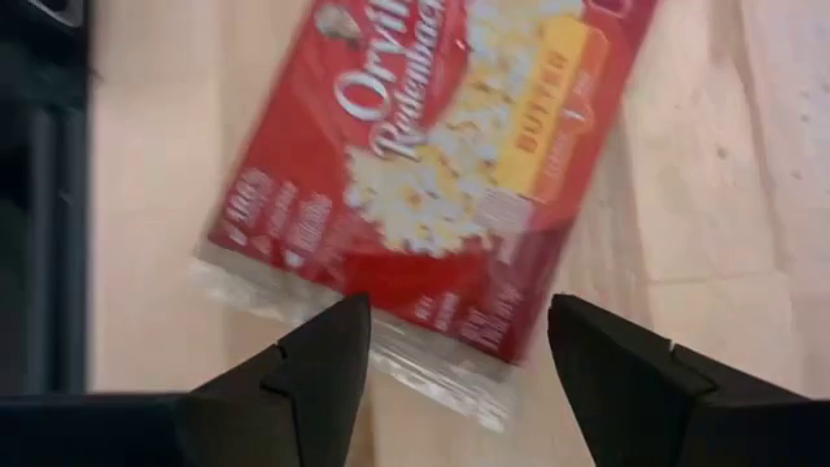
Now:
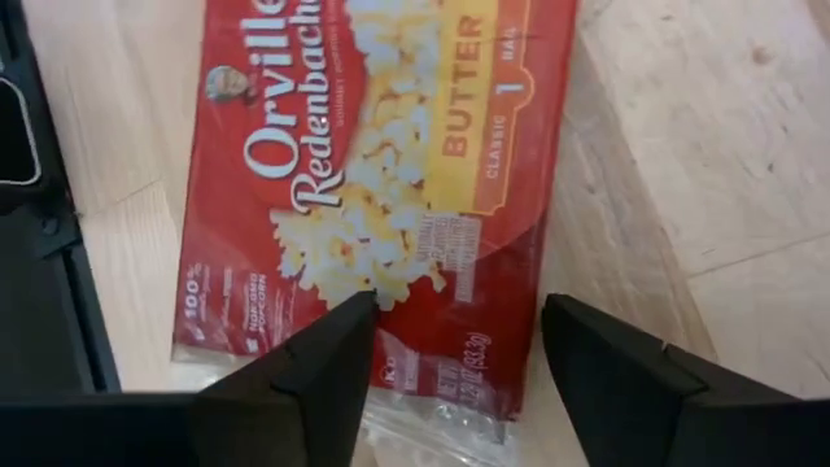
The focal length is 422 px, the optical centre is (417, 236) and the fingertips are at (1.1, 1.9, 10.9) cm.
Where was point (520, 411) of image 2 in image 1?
[526, 360]
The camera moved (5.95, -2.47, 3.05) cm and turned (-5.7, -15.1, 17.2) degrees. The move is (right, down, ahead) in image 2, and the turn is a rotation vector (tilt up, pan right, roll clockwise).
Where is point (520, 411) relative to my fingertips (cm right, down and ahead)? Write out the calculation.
In image 1: (526, 360)
Lens distortion: small
With the camera's turn undone = (526, 360) rotated by (5.7, 15.1, -17.2) degrees = (681, 269)
Parallax in x = 681 - 520 = 161 px
Pixels from centre = 681 - 417 = 264 px
Depth = (focal length * move right - pixels from centre * move ahead) / parallax = (422 * 5.95 - 264 * 3.05) / 161 = (2510.9 - 805.2) / 161 = 1705.7 / 161 = 10.6 cm
Right of the camera = (x - centre x) * depth / focal length = (520 - 417) * 10.6 / 422 = 2.6 cm
Down from the camera = (y - centre y) * depth / focal length = (411 - 236) * 10.6 / 422 = 4.4 cm
From the fingertips = (right, down, depth) - fingertips = (2.6, 4.4, 10.6) - (1.1, 1.9, 10.9) = (1.5, 2.5, -0.3) cm
Would the fingertips close on that exact spot? no
